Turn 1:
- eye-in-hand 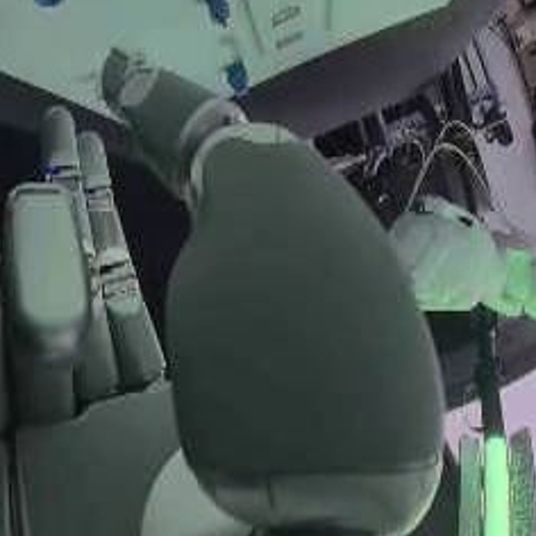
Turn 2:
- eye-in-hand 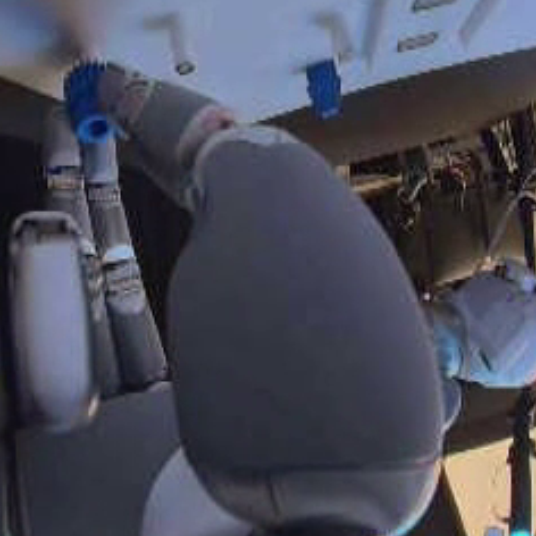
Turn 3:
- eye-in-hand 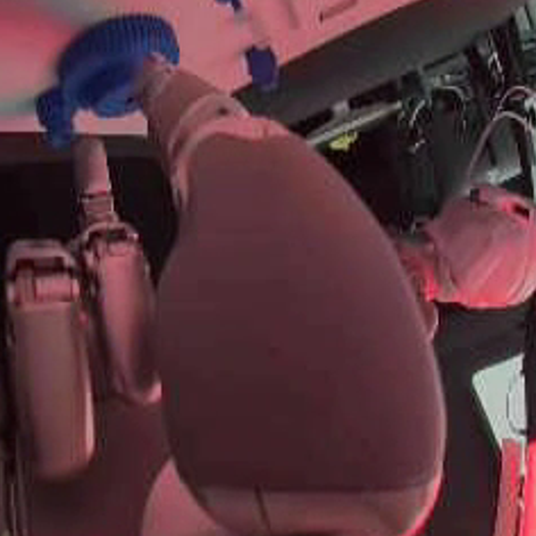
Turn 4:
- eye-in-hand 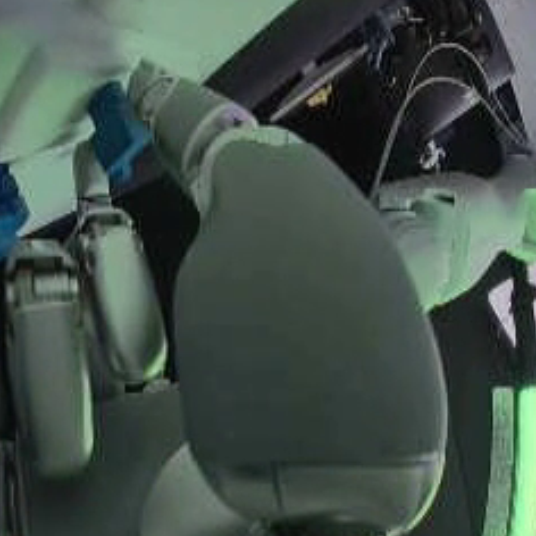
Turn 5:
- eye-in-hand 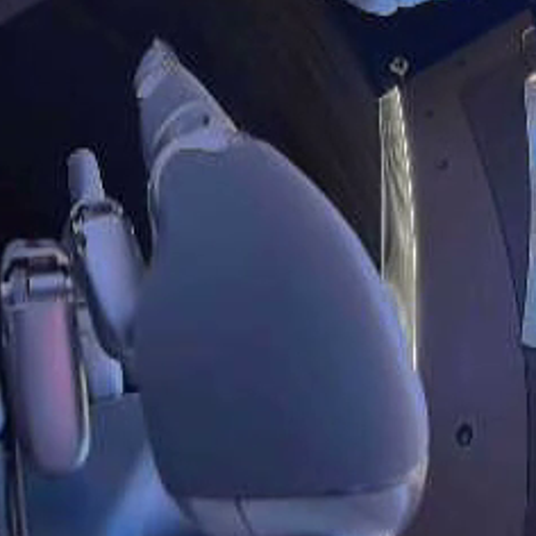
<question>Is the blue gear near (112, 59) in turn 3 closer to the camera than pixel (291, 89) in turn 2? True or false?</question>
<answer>True</answer>
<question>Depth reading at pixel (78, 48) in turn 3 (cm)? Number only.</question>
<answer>9.0</answer>
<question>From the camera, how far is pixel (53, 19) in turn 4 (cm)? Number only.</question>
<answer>5.7</answer>
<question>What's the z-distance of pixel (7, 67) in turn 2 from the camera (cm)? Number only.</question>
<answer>8.1</answer>
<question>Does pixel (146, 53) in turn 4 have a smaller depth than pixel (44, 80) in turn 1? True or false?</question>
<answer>True</answer>
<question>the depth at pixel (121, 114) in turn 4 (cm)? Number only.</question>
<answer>10.1</answer>
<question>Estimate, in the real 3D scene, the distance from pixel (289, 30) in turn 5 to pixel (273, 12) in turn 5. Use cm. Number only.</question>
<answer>12.9</answer>
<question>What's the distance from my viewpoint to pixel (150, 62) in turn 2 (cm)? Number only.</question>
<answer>11.9</answer>
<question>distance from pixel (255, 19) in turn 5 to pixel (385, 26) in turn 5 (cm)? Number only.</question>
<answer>151.1</answer>
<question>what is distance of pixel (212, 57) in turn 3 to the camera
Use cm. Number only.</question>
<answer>16.9</answer>
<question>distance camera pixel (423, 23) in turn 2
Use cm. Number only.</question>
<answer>13.2</answer>
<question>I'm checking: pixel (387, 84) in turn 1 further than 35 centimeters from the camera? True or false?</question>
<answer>True</answer>
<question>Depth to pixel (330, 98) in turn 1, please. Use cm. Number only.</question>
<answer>44.8</answer>
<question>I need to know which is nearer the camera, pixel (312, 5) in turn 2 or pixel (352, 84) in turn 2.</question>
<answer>pixel (312, 5) in turn 2</answer>
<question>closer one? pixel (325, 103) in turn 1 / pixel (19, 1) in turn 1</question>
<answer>pixel (19, 1) in turn 1</answer>
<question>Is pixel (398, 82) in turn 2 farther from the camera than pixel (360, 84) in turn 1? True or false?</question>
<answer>False</answer>
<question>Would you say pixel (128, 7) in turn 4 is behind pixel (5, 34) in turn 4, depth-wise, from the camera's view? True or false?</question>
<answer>True</answer>
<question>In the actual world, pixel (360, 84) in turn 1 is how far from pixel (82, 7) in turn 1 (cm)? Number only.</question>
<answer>41.0</answer>
